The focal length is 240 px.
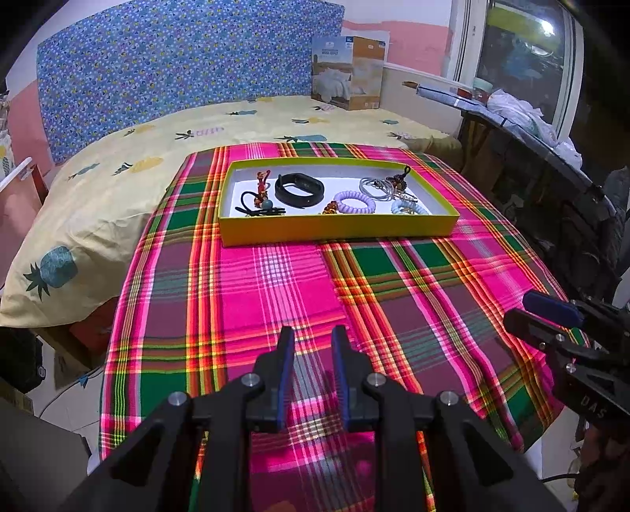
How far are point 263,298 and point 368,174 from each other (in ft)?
0.89

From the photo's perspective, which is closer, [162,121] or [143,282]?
[143,282]

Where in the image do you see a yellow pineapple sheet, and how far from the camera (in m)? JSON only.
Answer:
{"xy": [118, 189], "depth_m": 0.433}

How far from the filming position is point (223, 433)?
0.174ft

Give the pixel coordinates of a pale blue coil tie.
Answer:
(410,208)

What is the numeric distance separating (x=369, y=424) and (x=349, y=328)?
0.384 ft

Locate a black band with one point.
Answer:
(300, 189)

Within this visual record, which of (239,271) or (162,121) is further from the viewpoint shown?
(162,121)

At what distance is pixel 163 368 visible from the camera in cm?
13.9

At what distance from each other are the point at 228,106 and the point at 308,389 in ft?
4.73

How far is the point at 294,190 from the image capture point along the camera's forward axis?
0.31m

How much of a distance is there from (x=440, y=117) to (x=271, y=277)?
4.840ft

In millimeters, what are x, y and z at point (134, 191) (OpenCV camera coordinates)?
(-416, -186, 433)

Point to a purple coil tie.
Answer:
[354, 202]

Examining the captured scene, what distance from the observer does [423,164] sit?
0.45m

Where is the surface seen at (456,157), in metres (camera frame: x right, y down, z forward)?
(0.776, -0.603, 1.024)

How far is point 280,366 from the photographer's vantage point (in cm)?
8.9

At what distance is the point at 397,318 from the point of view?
7.50 inches

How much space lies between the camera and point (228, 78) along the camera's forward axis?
1.02 metres

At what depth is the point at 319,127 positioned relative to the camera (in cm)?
83.4

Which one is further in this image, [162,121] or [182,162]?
[162,121]

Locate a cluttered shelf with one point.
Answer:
(532, 130)

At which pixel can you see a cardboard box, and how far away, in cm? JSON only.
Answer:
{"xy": [349, 73], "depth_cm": 106.4}
